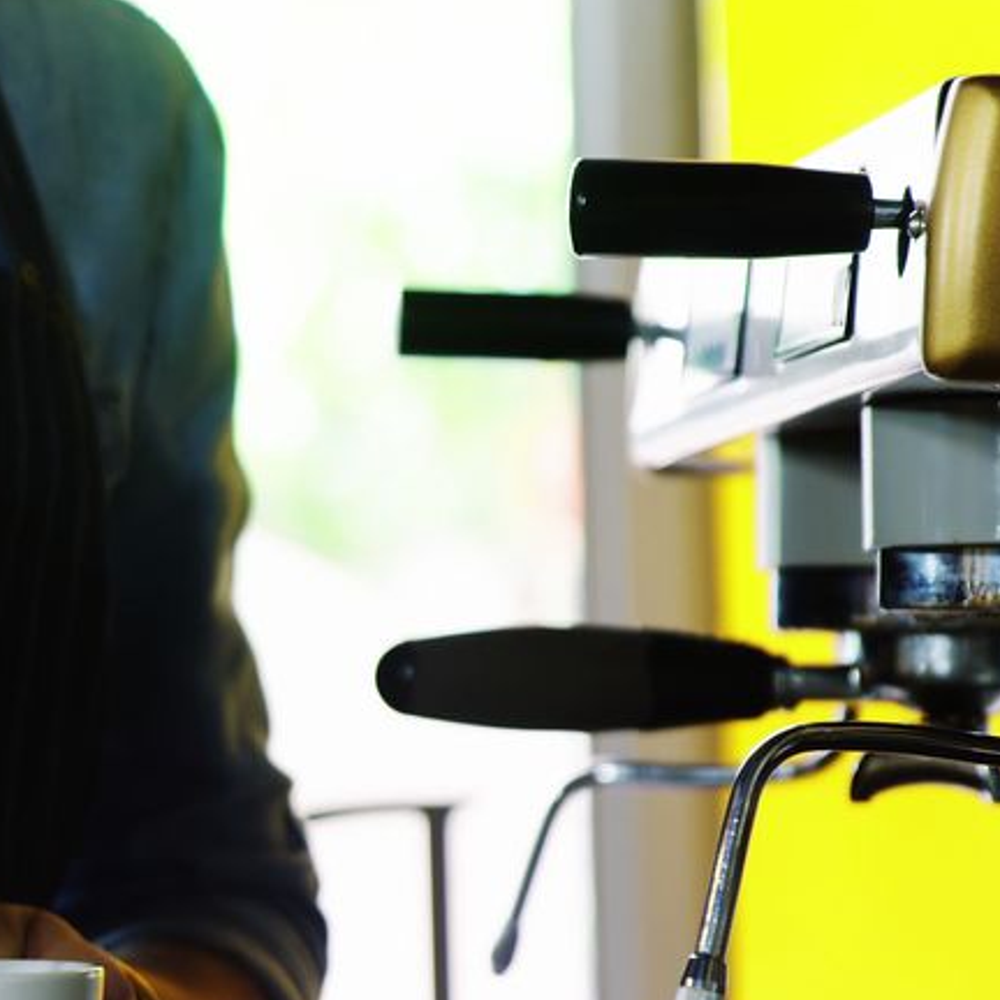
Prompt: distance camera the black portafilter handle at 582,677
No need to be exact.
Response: 1.2 m.

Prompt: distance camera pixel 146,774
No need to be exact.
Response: 1.4 m.

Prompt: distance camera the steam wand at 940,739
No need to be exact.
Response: 1.0 m.

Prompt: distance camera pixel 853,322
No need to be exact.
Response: 1.0 m.

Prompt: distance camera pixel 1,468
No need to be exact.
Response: 1.3 m.

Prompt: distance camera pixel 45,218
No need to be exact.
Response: 1.4 m.

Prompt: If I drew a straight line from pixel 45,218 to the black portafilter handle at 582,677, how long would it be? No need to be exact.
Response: 0.3 m.

